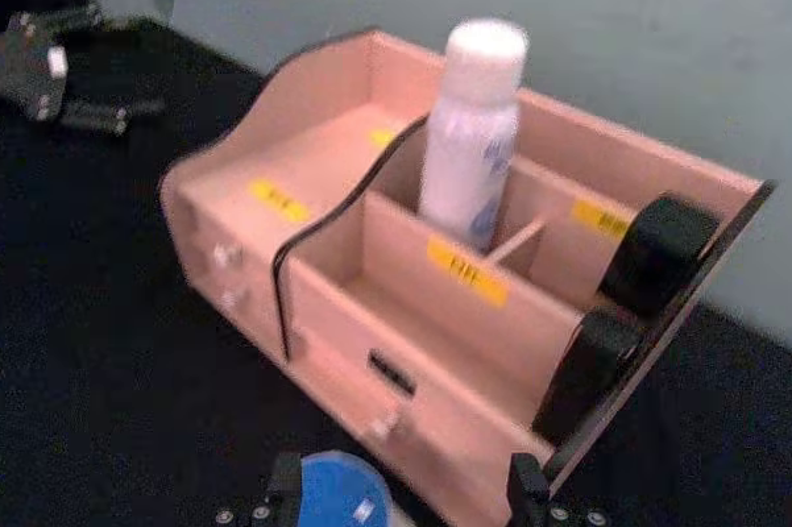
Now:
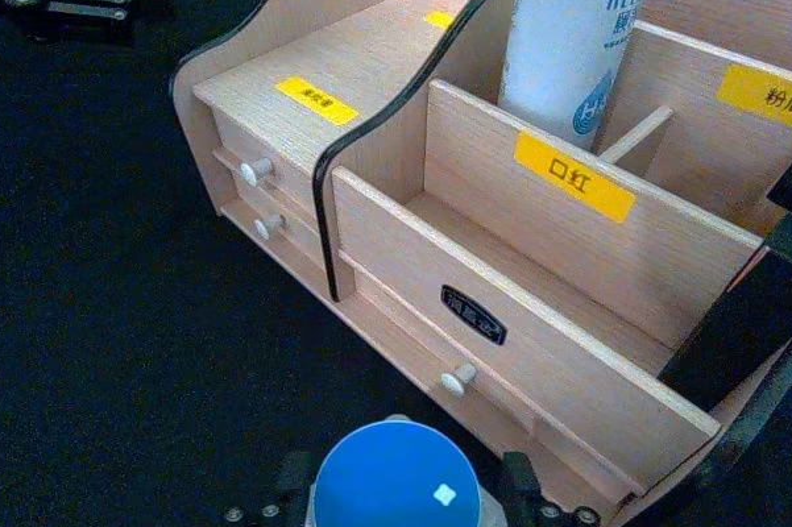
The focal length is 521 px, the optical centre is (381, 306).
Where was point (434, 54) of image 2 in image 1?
[370, 172]
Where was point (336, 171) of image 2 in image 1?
[292, 260]
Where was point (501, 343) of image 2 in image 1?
[414, 396]
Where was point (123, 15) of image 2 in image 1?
[123, 128]
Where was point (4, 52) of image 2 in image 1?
[1, 131]
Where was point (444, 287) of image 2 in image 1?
[372, 351]
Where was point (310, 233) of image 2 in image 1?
[269, 306]
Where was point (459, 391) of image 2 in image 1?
[384, 433]
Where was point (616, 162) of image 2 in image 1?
[500, 261]
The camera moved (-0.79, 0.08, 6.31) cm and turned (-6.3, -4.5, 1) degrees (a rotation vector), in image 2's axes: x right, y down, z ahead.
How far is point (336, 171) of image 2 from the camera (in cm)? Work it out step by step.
Same point in image 1: (292, 260)
Lens distortion: small
Corrected for the turn = (292, 260) rotated by (6.3, 4.5, -1) degrees = (331, 203)
Shift in y = 203 − 171 = 32 px
Pixels from centre = 203 − 306 = -103 px
Depth = (focal length × move down − pixels from centre × move ahead) ÷ shift = (521 × 0.08 − (-103) × 6.31) ÷ 32 = (41.68 − (-649.93)) ÷ 32 = 691.61 ÷ 32 = 21.6 cm
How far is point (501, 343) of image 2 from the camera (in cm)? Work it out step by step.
Same point in image 1: (414, 396)
Lens distortion: small
Corrected for the turn = (414, 396) rotated by (6.3, 4.5, -1) degrees = (456, 337)
Shift in x = 456 − 501 = -45 px
Pixels from centre = 456 − 381 = 75 px
Depth = (focal length × move right − pixels from centre × move ahead) ÷ shift = (521 × (-0.79) − 75 × 6.31) ÷ (-45) = (-411.59 − 473.25) ÷ (-45) = -884.84 ÷ (-45) = 19.7 cm
